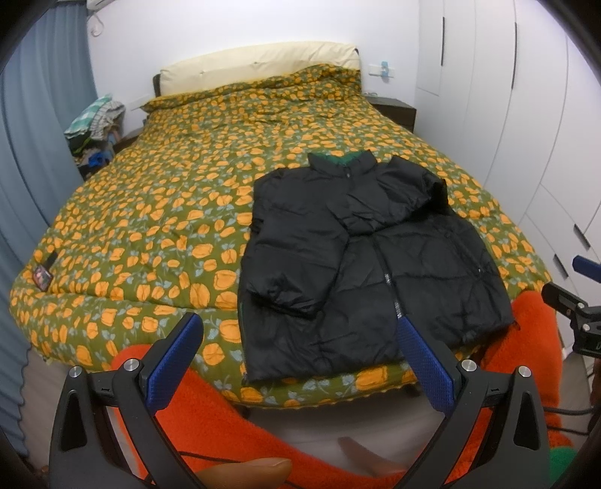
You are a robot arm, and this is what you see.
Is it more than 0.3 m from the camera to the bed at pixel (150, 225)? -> yes
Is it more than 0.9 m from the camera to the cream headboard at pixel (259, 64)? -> yes
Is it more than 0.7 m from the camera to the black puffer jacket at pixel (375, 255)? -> no
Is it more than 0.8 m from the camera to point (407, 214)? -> no
